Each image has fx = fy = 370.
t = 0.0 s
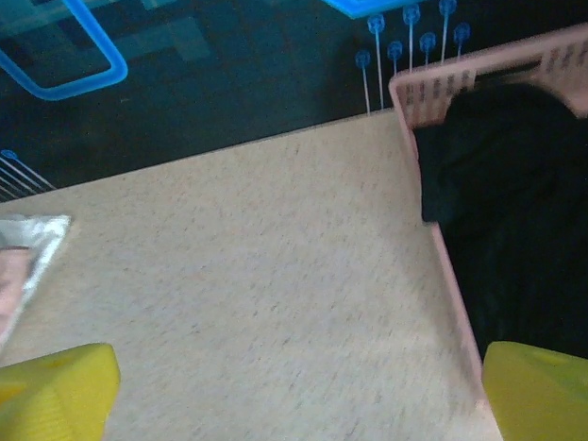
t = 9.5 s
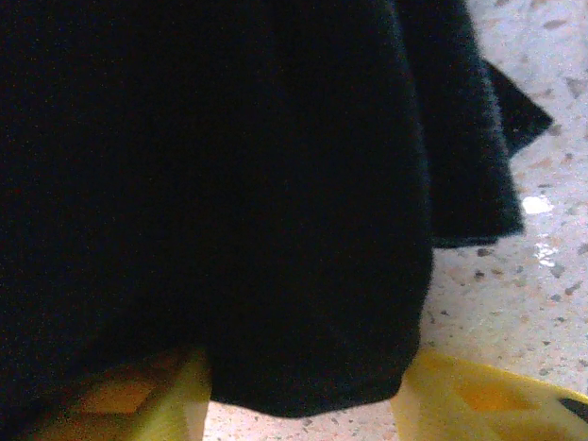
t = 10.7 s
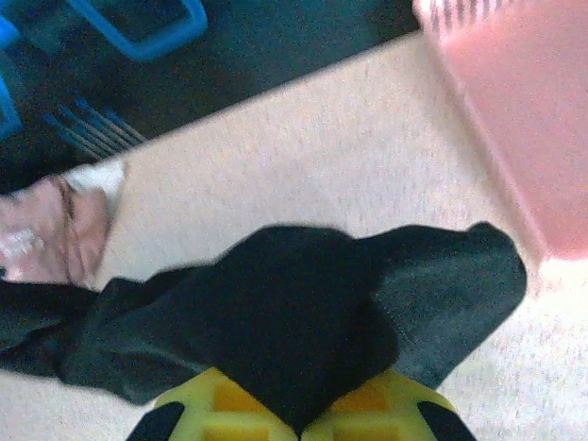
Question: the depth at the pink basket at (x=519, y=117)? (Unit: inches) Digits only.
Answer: 15.8

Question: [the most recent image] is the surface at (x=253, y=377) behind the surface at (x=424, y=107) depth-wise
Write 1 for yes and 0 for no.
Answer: 0

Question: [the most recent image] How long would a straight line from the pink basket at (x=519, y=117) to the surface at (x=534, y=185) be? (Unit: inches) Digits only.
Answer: 3.3

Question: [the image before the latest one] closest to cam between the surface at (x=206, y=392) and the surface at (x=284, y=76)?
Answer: surface at (x=284, y=76)

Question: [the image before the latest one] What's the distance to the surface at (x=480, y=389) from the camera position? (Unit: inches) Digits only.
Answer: 2.8

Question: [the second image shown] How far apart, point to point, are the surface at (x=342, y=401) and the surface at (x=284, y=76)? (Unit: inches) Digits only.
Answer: 2.7

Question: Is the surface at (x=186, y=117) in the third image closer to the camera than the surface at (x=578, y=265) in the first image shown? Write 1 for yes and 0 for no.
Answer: 0

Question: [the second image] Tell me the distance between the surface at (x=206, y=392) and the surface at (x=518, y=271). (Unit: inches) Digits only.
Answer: 2.9

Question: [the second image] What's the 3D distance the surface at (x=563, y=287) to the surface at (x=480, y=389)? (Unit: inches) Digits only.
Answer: 1.0

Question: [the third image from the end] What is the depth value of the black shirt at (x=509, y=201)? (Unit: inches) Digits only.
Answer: 12.6

